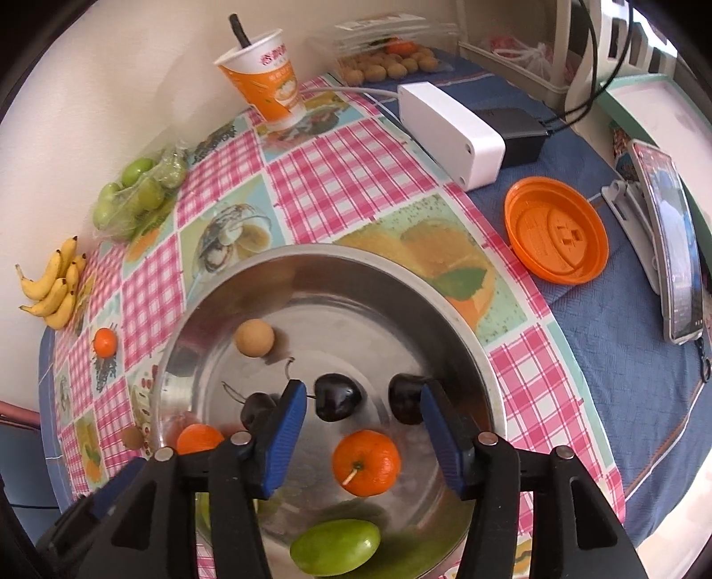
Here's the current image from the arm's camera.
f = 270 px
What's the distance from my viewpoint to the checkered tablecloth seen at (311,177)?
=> 22.1 cm
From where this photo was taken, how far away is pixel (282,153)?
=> 24.1 cm
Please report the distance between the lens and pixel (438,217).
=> 18.2 cm
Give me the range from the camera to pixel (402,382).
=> 13.7 cm
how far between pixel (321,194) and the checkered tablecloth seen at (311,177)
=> 2.5 cm
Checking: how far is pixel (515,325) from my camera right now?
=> 15.0 cm
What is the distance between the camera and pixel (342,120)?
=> 23.8 cm
